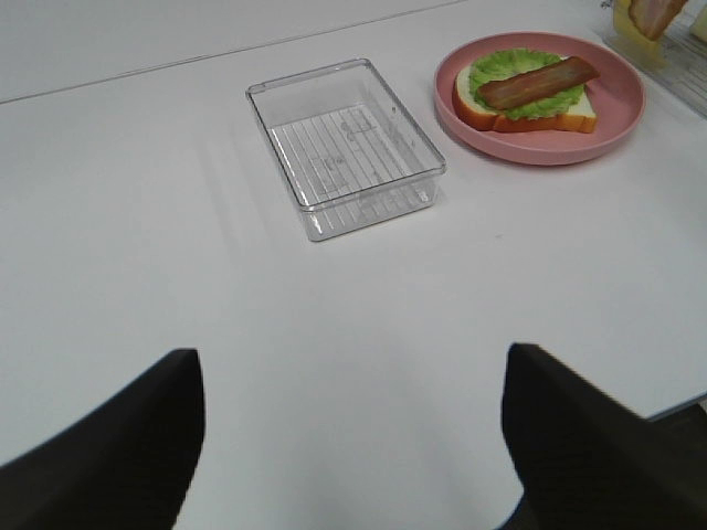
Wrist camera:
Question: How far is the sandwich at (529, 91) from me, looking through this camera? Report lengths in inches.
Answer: 21.7 inches

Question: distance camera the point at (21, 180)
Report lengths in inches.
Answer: 21.4 inches

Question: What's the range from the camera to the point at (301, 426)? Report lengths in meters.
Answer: 0.366 meters

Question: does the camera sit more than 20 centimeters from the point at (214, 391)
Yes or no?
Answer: yes

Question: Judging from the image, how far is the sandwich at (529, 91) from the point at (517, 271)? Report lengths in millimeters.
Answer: 209 millimeters

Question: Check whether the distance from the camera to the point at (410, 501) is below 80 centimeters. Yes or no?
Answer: yes

